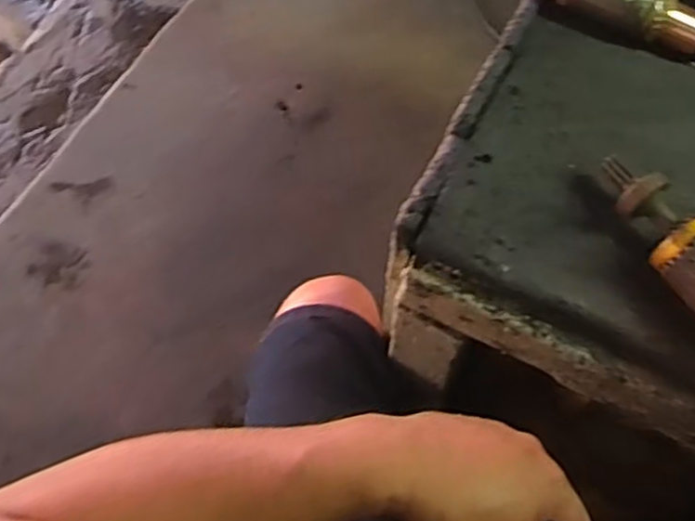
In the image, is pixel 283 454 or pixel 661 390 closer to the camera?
pixel 283 454

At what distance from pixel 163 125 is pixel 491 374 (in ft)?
3.524

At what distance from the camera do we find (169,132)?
1.550 meters

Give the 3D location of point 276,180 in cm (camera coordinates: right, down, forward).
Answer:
(-15.7, -18.2, 153.7)

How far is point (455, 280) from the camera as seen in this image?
52.2cm

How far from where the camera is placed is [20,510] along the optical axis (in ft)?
1.281

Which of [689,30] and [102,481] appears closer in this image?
[102,481]

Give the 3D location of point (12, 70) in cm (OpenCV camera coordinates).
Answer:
(-95.8, -55.1, 197.2)

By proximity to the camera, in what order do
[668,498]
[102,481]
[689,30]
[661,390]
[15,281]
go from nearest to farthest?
[102,481]
[661,390]
[689,30]
[668,498]
[15,281]

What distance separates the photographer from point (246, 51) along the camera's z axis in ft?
5.469

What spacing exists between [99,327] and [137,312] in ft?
0.234

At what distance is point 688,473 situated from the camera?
71.4 cm

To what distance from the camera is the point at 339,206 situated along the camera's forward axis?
59.92 inches

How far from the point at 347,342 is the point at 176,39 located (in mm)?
1240

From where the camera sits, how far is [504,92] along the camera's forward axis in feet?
1.824

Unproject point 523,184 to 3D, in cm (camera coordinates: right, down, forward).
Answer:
(13.9, -6.1, 53.5)

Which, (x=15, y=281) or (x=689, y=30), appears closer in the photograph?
(x=689, y=30)

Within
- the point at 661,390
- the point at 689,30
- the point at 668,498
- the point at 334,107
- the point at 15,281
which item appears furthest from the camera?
the point at 334,107

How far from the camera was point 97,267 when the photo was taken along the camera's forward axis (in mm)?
1421

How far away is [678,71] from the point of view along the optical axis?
562mm

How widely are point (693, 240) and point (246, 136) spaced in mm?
1234

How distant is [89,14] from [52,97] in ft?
1.014

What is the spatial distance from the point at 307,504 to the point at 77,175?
1281mm
